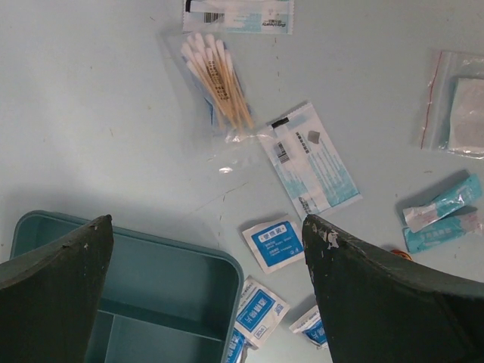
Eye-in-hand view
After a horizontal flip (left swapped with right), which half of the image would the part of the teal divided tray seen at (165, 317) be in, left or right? Right.
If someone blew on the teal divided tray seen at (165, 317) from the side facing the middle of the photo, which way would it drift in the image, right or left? Left.
